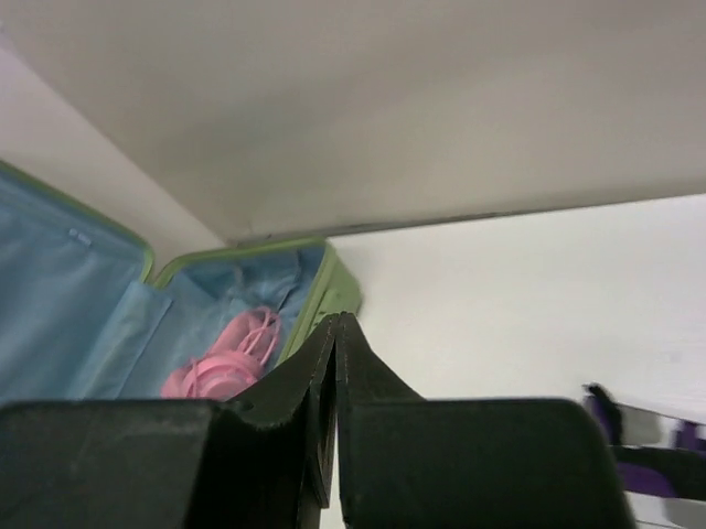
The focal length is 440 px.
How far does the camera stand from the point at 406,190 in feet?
2.266

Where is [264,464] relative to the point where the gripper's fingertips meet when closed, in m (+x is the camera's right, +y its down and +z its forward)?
(-0.005, 0.002, -0.102)

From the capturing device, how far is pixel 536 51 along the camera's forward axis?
0.458 m

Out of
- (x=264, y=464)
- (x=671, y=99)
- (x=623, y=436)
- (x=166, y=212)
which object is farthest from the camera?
(x=166, y=212)

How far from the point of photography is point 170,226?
3.022ft

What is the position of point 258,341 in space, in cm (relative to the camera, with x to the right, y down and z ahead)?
(-13.4, 10.2, 60.4)

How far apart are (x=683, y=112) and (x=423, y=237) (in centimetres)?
35.7

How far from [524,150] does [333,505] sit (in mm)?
571

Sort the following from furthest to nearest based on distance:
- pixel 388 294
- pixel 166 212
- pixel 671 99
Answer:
pixel 166 212 > pixel 388 294 > pixel 671 99

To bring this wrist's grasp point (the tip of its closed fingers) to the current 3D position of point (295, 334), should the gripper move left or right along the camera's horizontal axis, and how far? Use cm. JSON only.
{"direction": "left", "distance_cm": 6.6}

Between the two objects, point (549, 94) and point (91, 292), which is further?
point (91, 292)

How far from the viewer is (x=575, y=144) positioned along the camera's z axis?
52.5 cm

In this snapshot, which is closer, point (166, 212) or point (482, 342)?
point (482, 342)

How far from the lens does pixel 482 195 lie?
64.2 centimetres

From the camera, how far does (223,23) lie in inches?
22.23

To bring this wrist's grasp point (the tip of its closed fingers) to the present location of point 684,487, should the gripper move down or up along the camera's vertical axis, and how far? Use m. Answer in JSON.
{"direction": "down", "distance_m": 0.132}

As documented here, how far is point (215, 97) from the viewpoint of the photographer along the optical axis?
674mm

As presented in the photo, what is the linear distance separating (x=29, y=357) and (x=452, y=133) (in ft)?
2.374

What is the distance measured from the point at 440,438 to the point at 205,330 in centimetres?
85.2

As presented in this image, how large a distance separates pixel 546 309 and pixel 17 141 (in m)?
0.854

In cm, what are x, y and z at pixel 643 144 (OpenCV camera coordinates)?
(33.0, -14.1, 49.3)

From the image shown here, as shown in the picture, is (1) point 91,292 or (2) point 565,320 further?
(1) point 91,292

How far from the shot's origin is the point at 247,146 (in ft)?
2.417

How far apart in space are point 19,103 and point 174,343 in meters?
0.482

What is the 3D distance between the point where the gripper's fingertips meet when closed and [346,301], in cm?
45.4

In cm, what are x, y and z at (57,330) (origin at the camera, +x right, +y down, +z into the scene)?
(-48.7, 10.2, 70.6)

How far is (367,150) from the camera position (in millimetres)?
654
